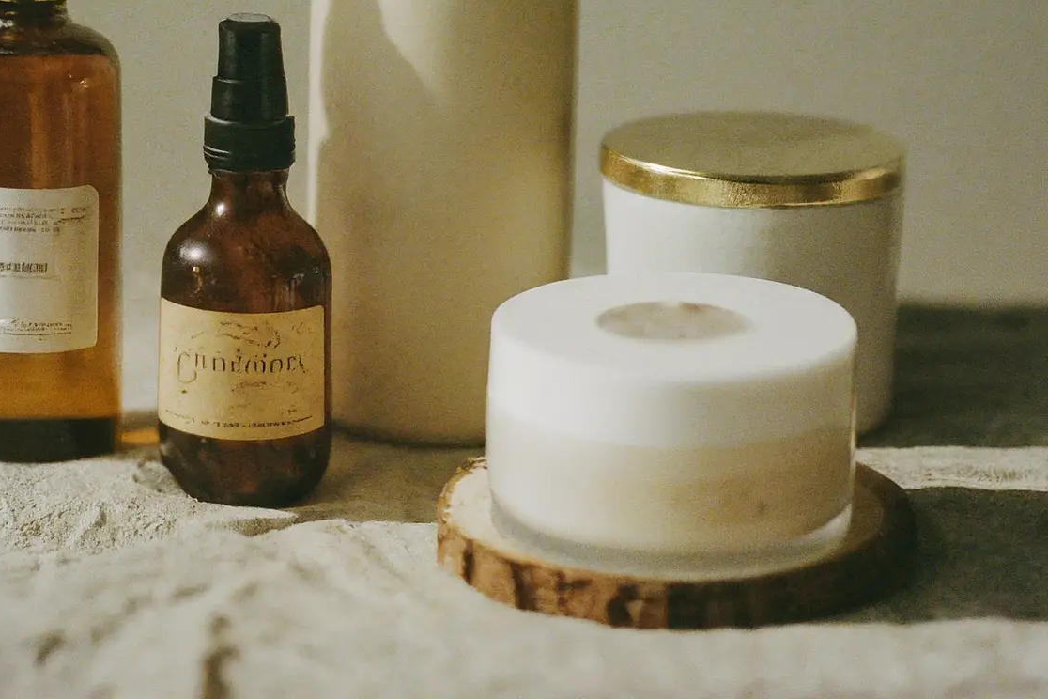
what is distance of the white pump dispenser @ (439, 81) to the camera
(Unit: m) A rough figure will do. About 0.62 m.
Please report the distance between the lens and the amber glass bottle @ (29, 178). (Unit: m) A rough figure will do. Around 0.62 m.
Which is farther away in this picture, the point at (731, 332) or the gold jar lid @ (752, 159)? The gold jar lid @ (752, 159) is the more distant one.
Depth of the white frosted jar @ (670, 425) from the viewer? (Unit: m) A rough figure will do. Roughly 0.53 m.
